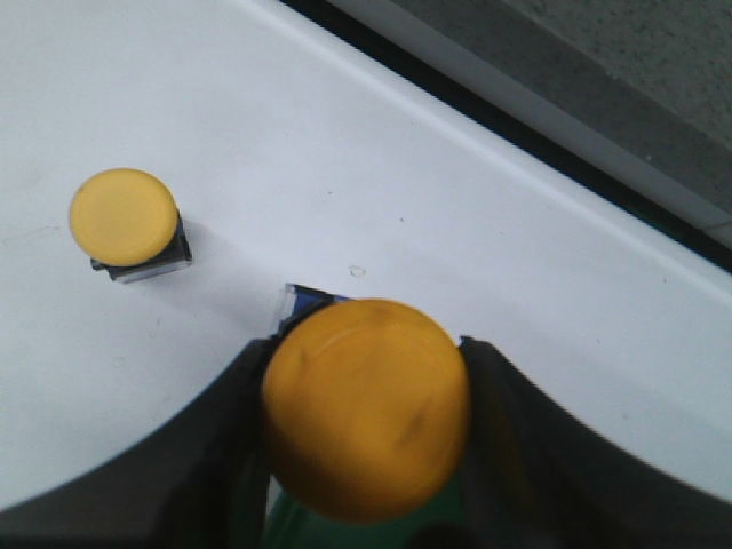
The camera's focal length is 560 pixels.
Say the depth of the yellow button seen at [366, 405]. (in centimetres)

10.0 cm

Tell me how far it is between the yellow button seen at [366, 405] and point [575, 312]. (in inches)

10.3 in

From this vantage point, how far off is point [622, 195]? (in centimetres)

35.1 cm

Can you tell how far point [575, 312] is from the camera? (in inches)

13.0 in

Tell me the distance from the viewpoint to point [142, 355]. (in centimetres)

27.2 cm

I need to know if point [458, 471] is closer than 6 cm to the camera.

no

